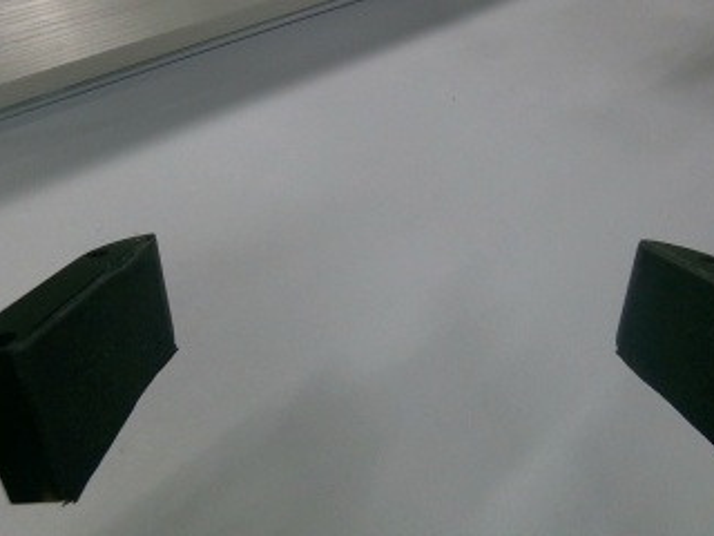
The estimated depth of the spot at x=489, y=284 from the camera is 16.8 cm.
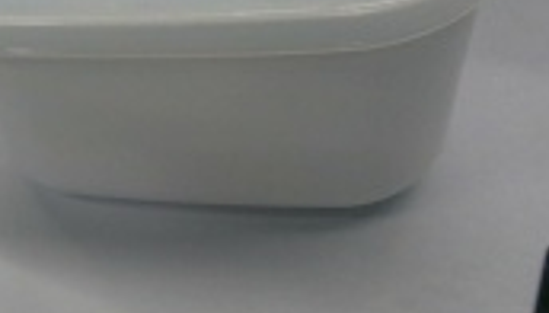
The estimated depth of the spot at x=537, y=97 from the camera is 21.3 cm.
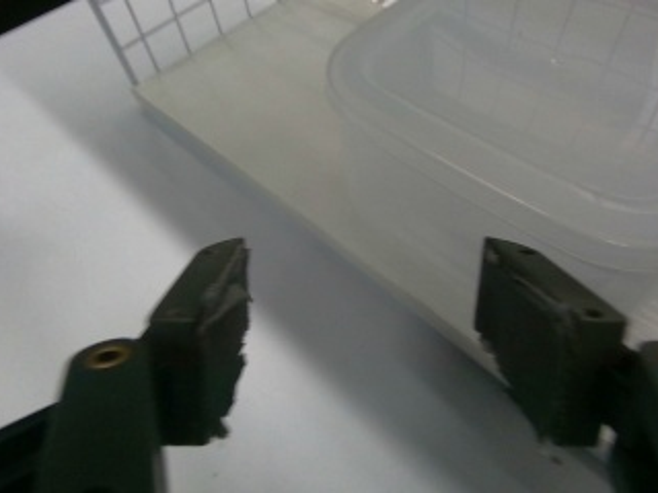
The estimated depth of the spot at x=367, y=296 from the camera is 18.7 cm.
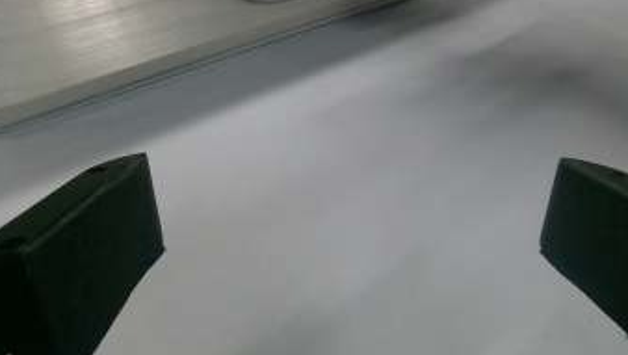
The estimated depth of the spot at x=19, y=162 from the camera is 19.0 cm.
